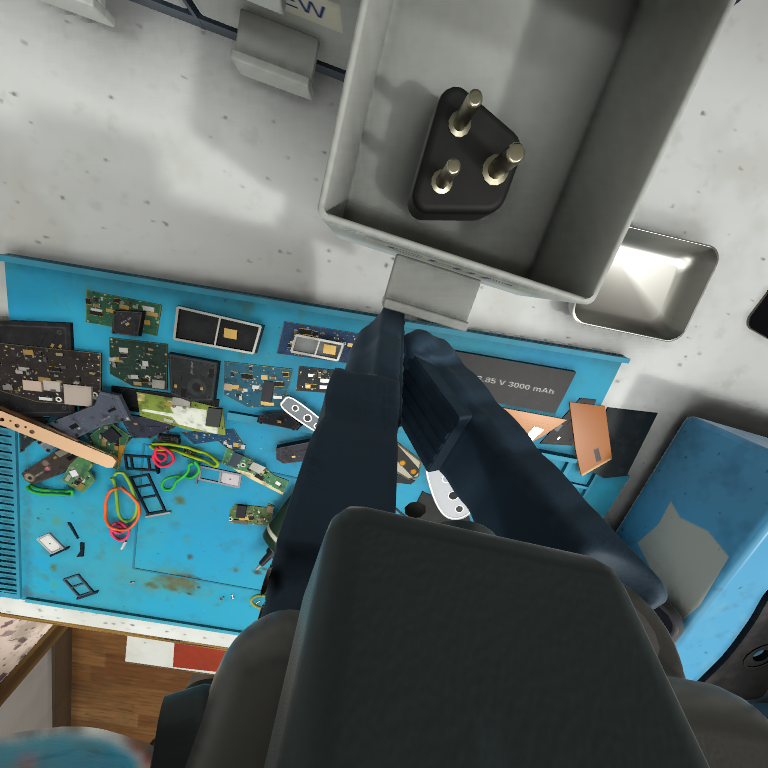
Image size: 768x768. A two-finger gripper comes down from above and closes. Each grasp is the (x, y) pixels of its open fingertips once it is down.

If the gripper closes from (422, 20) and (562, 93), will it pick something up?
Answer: No

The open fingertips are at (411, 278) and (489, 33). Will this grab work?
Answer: No

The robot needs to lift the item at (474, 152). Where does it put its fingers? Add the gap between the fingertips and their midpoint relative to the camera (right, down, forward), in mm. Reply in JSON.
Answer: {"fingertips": [[409, 117], [516, 202]], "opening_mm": 52, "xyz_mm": [31, -85, 127]}

